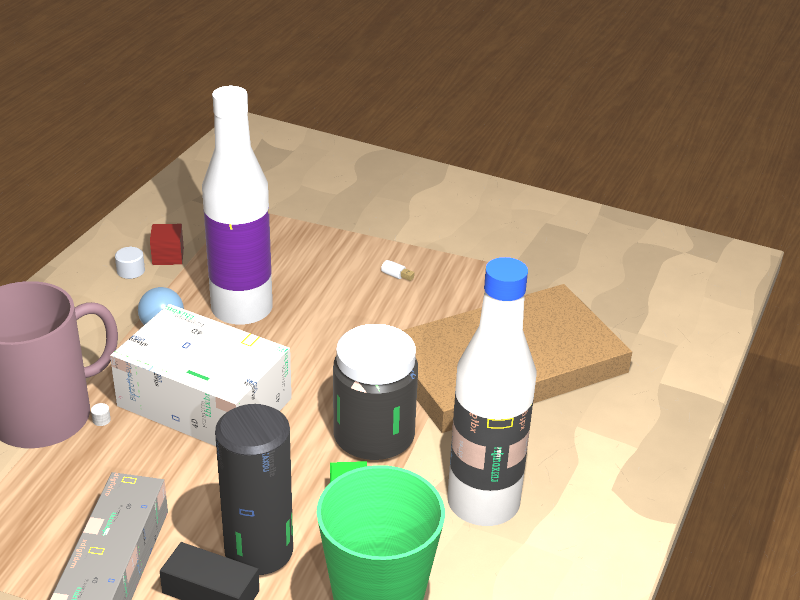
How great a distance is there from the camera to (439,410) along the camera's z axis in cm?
107.5

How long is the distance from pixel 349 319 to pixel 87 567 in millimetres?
395

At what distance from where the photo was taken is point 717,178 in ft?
9.110

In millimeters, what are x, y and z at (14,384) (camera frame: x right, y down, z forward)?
(-313, 69, 1011)

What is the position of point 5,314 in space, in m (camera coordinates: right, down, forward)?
(-0.336, 0.012, 1.061)

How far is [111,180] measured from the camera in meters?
2.692

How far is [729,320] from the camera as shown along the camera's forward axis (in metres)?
1.227

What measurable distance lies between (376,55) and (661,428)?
226.8 centimetres

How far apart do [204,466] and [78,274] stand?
31.3 centimetres

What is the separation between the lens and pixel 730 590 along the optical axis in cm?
183.2

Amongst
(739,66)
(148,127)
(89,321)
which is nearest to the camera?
(89,321)

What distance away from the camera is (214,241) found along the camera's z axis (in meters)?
1.148

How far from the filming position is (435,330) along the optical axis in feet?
3.795

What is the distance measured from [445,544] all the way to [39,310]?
1.314 ft

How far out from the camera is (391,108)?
299.3cm

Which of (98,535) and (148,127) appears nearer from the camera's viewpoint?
(98,535)

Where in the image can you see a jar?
(375, 391)

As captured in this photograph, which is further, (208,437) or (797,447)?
(797,447)
